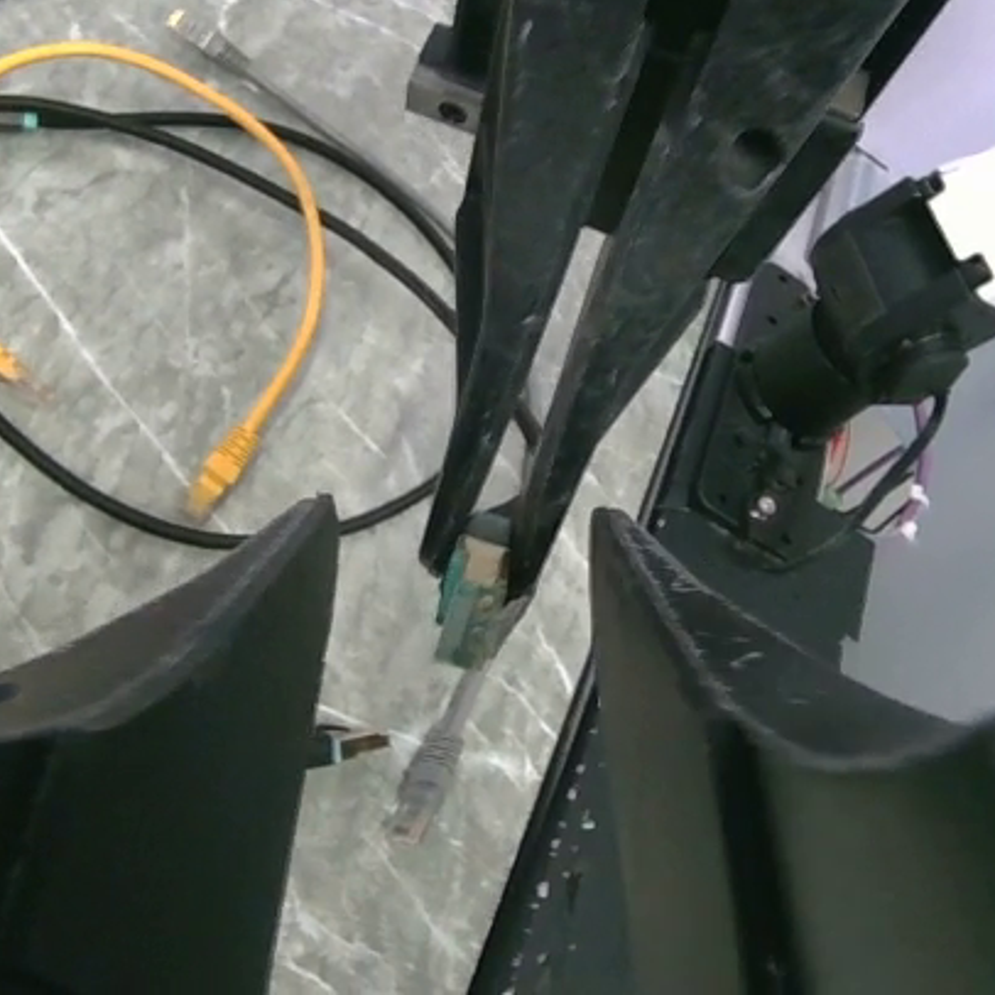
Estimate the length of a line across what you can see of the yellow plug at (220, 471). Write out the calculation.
Physical span ≈ 4.1 cm
Endpoints: (186, 511), (253, 433)
Apparent span = sqrt((253 - 186)^2 + (511 - 433)^2) = 103 px
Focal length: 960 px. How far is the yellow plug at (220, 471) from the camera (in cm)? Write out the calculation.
Depth = focal length * physical span / apparent span = 960 * 4.1 / 103 = 38.2 cm
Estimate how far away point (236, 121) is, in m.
0.471
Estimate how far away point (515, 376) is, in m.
0.144
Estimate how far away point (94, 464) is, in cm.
36.4
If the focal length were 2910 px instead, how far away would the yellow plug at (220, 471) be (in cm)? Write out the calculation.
Depth = focal length * physical span / apparent span = 2910 * 4.1 / 103 = 115.8 cm
